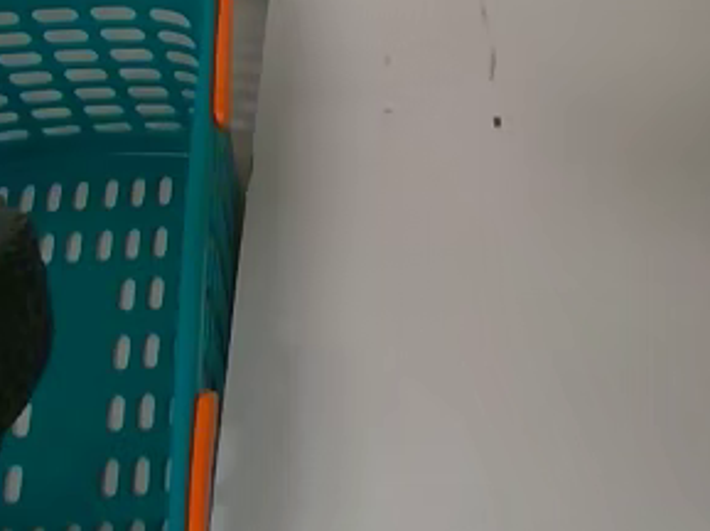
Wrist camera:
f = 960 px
the spot at <463, 325> camera distance (inches): 18.1
the spot at <84, 274> depth estimate (inches): 24.9
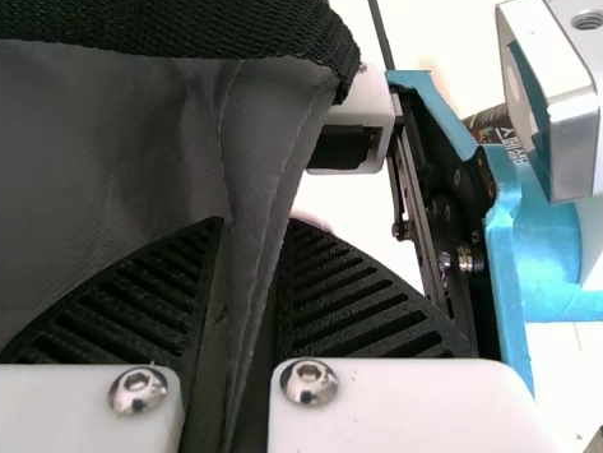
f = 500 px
the spot at <576, 340> camera distance (inches): 29.1
the spot at <395, 35> depth estimate (inches): 22.4
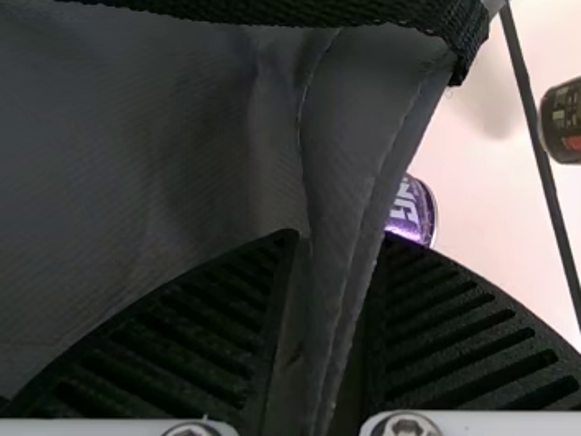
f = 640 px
the spot at <532, 84> camera distance (inches): 21.1
the spot at <441, 221> depth estimate (inches): 17.8
